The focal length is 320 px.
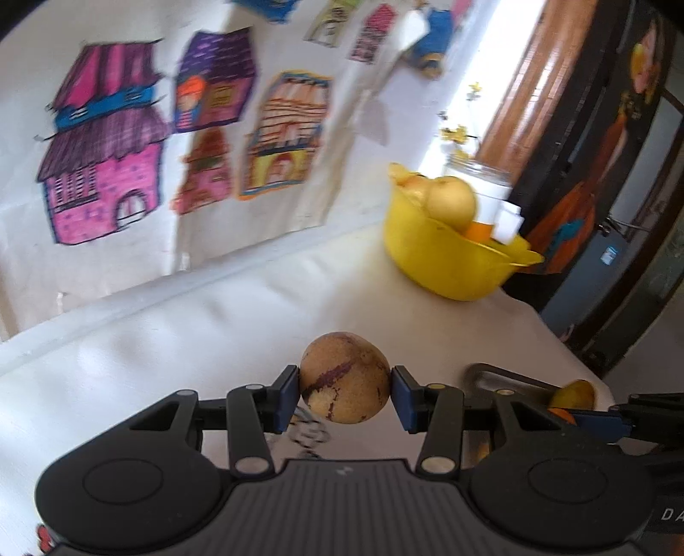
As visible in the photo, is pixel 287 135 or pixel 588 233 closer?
pixel 287 135

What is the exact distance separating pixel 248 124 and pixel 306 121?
0.06 metres

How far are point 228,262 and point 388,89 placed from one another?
239mm

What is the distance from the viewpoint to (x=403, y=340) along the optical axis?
11.69 inches

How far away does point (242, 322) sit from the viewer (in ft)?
0.80

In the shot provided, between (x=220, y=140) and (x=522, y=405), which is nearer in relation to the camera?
(x=522, y=405)

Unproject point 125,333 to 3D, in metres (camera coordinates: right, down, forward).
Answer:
(-0.157, 0.026, 0.186)

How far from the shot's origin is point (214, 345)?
21.6 centimetres

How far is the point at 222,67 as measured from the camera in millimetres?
136

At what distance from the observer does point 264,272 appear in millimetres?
296

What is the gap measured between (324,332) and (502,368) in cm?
18.8

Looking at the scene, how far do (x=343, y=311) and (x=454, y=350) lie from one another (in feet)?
0.40

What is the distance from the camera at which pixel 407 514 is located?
0.05m

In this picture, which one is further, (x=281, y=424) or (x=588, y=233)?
(x=588, y=233)

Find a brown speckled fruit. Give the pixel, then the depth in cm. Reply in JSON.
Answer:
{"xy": [344, 376], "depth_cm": 13.2}

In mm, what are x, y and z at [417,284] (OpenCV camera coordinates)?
(88, -15, 381)

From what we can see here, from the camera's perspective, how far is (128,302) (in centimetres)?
19.2

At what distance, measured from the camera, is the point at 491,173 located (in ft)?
1.00
